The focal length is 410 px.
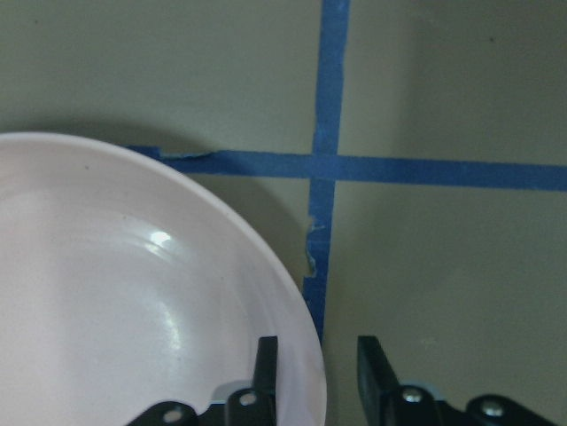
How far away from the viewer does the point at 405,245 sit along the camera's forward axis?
0.17m

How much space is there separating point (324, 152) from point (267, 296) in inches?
2.44

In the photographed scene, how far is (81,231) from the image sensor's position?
6.51 inches

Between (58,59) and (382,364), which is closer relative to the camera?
(382,364)

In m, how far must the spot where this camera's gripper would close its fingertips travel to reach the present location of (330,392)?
0.04

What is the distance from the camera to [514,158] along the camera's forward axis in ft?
0.52

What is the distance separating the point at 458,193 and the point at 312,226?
2.32 inches

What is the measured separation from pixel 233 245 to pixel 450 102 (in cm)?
9.8

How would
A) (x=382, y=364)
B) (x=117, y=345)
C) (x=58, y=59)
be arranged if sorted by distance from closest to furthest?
(x=382, y=364), (x=58, y=59), (x=117, y=345)

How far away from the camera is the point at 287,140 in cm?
15.9

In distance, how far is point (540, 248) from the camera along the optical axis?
16.6 cm

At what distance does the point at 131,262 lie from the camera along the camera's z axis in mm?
169

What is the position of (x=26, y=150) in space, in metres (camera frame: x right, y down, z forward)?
(-0.092, -0.023, 0.146)

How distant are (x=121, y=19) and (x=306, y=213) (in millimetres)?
100

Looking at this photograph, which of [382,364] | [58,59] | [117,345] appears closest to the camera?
[382,364]

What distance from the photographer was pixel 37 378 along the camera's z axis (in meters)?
0.18

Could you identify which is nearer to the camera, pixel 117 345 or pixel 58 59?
pixel 58 59

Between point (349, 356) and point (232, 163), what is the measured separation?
0.322 ft

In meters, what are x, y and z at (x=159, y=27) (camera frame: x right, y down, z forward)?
(-0.046, -0.069, 0.151)

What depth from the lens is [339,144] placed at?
0.16 m

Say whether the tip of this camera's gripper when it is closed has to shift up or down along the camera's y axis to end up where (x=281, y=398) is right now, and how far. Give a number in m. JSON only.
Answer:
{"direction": "down", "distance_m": 0.025}

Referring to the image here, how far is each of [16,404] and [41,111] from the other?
0.13m

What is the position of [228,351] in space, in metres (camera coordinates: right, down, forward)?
(-0.025, 0.059, 0.178)

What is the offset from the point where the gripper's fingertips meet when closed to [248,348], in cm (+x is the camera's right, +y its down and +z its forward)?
(-2.8, 0.0, 1.6)

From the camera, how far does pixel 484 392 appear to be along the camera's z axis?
0.18 metres

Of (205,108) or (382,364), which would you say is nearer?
(382,364)

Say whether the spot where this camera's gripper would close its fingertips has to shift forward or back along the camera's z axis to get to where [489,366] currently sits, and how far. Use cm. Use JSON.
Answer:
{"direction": "forward", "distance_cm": 2.0}
